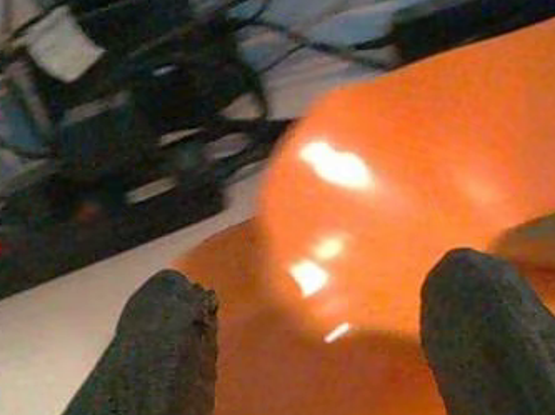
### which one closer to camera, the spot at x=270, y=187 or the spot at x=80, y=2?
The spot at x=270, y=187

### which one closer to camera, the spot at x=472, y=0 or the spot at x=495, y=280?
The spot at x=495, y=280

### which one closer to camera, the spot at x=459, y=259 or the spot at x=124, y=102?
The spot at x=459, y=259

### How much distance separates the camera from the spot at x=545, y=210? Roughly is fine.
~0.23 metres

